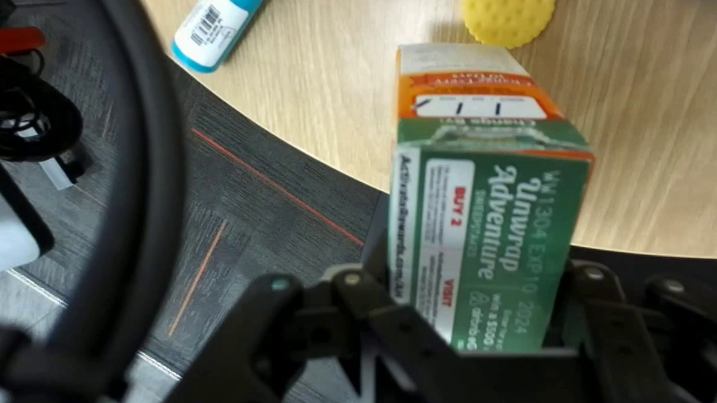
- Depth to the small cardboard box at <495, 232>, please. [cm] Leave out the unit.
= 11.6
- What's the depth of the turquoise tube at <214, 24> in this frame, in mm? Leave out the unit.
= 259
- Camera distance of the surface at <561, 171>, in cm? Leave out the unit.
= 10.6
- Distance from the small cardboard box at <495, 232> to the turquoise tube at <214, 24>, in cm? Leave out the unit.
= 21.5
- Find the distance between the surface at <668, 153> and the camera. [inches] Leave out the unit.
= 9.8
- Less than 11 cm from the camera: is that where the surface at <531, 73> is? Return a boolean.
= false
